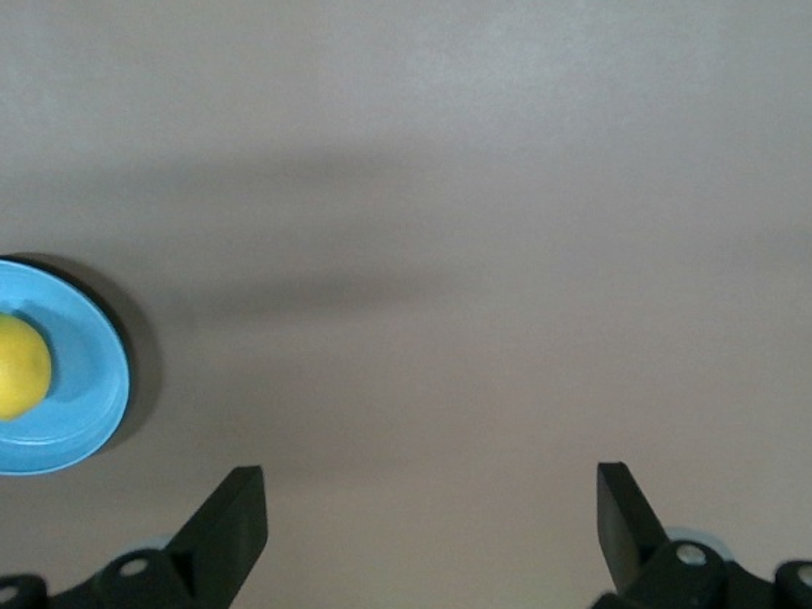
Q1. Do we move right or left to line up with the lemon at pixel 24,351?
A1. Left

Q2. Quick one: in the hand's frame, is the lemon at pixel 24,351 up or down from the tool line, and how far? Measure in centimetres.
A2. Down: 4.2 centimetres

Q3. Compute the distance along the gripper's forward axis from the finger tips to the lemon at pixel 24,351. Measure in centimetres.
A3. 28.4 centimetres

